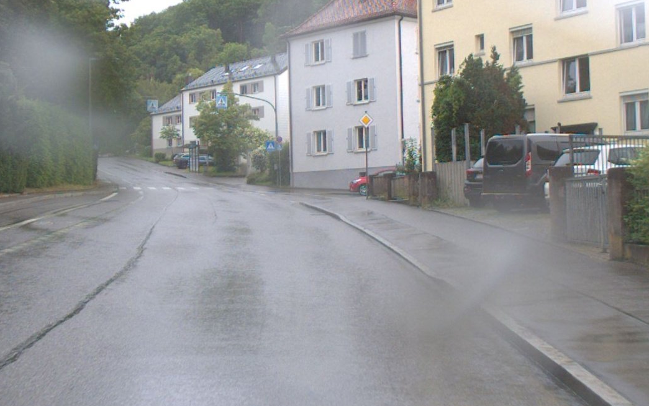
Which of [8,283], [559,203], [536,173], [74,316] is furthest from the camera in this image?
[536,173]

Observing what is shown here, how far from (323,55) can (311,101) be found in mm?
2857

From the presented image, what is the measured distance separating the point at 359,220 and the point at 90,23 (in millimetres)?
44610

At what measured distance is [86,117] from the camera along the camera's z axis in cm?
6716

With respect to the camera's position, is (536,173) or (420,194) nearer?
(536,173)

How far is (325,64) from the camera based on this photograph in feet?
207

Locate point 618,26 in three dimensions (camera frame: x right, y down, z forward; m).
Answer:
(9.70, -5.57, 33.31)

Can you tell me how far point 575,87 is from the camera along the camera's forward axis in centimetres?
3648

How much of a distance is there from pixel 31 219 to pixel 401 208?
1024cm

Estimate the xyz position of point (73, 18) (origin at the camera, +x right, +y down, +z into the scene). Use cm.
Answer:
(-1612, -1123, 6338)

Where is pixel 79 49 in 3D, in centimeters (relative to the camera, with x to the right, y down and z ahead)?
(-1576, -941, 6361)

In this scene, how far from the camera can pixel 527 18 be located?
36.4 m

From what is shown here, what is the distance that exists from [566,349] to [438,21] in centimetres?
3380

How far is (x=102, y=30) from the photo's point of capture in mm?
66888

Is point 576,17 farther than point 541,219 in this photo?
Yes

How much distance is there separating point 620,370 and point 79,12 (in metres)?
61.9

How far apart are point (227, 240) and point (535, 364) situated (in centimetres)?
1222

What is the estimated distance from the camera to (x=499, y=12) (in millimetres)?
37533

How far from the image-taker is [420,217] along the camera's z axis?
974 inches

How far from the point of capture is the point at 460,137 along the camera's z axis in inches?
1307

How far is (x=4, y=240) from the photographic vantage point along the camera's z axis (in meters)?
19.1

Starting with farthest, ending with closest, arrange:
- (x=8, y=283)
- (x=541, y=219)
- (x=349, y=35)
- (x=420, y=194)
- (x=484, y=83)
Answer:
(x=349, y=35) > (x=484, y=83) > (x=420, y=194) > (x=541, y=219) > (x=8, y=283)

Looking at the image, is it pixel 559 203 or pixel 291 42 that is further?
pixel 291 42
